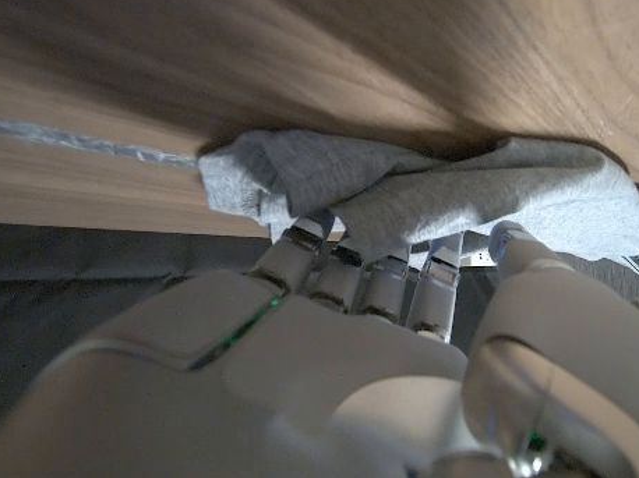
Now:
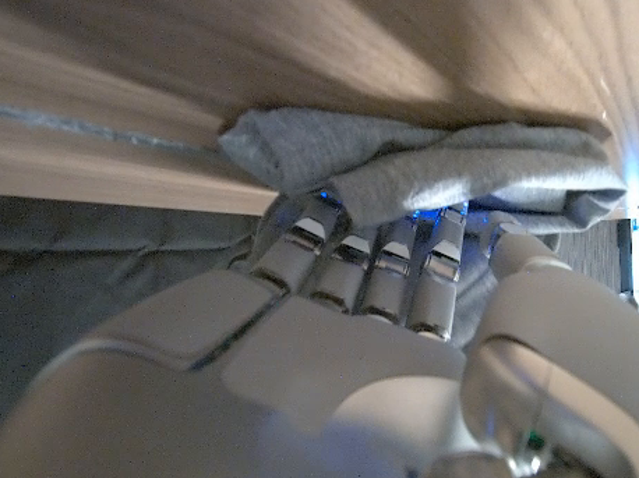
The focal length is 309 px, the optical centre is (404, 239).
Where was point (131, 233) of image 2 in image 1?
[156, 258]
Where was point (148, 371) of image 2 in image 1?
on the gripper
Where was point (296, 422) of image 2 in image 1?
on the gripper
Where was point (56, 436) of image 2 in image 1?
on the gripper
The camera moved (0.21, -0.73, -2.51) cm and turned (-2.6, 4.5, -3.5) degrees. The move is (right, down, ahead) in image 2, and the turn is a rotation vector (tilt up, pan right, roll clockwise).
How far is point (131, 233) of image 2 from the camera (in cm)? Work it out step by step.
Match in image 1: (156, 258)
Lens distortion: small
With the camera's turn undone = (156, 258) rotated by (2.6, -4.5, 3.5) degrees = (113, 228)
Parallax in x = 113 - 131 = -18 px
Pixels from centre = 113 - 404 = -291 px
Depth = (focal length * move right - pixels from centre * move ahead) / parallax = (309 * 0.21 - (-291) * (-2.51)) / (-18) = (64.89 - 730.41) / (-18) = -665.52 / (-18) = 37.0 cm
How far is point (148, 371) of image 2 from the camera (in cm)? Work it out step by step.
Match in image 1: it moves with the camera, so can't triangulate
Estimated depth: about 5.2 cm
